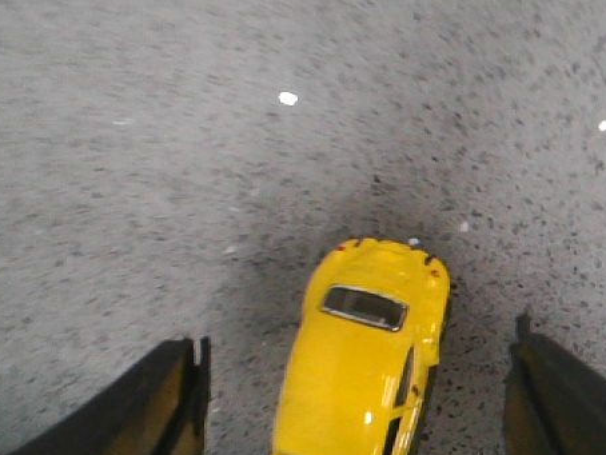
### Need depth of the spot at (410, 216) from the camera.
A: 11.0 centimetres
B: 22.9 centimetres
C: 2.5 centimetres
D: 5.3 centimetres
B

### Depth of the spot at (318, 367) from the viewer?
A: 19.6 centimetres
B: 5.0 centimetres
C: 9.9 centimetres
A

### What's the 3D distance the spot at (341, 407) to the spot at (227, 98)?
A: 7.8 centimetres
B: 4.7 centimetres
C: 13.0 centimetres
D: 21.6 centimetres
C

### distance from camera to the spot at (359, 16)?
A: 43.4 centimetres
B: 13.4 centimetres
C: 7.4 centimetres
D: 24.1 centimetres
D

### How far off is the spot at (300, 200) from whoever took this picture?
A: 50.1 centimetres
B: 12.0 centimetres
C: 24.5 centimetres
C

